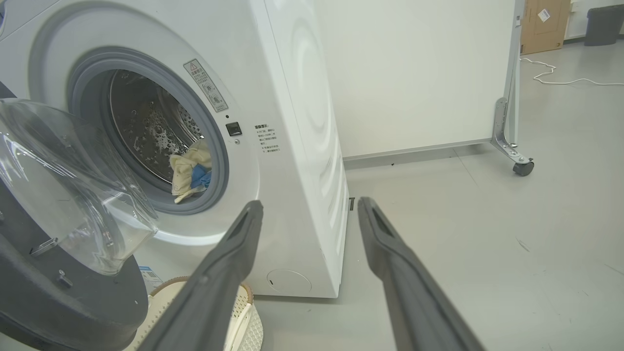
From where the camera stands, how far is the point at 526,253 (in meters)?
0.556

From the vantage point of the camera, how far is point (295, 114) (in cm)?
38.1

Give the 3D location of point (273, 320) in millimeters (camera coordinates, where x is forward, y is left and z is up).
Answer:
(570, 86, -354)

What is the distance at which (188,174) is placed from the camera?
536 millimetres

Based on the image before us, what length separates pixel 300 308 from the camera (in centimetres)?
57.8

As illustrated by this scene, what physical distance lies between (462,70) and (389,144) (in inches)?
13.44

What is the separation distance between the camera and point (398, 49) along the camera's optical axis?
0.770 meters

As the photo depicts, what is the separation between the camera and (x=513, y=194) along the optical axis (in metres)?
0.732

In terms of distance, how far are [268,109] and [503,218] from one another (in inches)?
28.64

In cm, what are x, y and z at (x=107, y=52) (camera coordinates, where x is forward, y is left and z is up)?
(35.0, 30.5, 18.2)

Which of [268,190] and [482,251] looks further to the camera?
[482,251]

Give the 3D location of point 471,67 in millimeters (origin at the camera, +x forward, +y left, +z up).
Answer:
(773, -536, 347)

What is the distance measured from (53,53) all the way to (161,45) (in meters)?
0.210

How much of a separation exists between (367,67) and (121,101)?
71.1 cm

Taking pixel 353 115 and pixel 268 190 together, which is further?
pixel 353 115

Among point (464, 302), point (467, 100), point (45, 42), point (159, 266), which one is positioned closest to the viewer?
point (45, 42)

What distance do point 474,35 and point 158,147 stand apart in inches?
39.35

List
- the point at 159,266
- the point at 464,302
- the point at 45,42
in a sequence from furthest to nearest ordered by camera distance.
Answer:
the point at 159,266 > the point at 464,302 > the point at 45,42

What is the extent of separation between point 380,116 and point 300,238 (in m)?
0.623

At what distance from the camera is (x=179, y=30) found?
301mm

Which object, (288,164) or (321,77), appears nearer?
(288,164)

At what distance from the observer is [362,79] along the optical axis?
0.836 meters

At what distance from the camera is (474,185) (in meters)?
0.807
